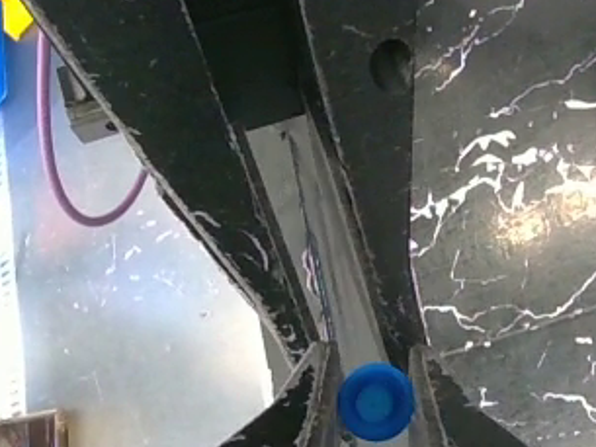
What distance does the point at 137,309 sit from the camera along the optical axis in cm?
63.1

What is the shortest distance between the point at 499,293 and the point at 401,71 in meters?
0.287

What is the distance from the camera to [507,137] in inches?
15.84

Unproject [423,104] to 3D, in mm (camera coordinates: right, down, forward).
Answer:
(74, -70, 447)

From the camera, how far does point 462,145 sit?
42.3 centimetres

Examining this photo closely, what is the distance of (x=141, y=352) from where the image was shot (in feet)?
2.032

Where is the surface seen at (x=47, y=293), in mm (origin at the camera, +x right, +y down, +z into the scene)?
(-231, 66, 740)

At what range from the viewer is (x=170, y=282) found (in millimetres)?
601

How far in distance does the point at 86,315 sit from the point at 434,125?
1.260 ft

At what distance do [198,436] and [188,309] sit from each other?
9.3 centimetres

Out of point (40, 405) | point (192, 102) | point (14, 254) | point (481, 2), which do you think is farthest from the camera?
point (14, 254)

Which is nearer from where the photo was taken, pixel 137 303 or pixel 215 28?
pixel 215 28

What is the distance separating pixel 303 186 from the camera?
505mm

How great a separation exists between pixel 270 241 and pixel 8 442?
68.7cm

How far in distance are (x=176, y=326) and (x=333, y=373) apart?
1.563 ft

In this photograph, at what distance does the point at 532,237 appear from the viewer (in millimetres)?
384

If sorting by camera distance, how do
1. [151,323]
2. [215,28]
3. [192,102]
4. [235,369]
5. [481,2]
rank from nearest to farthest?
1. [192,102]
2. [215,28]
3. [481,2]
4. [235,369]
5. [151,323]

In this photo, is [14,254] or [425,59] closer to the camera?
[425,59]

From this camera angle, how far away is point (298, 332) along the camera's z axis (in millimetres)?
148

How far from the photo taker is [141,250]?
0.636 m

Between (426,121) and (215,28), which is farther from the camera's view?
(426,121)

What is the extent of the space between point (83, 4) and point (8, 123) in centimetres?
78.8

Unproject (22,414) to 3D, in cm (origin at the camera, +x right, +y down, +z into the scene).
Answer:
(-26.0, 18.2, 74.9)
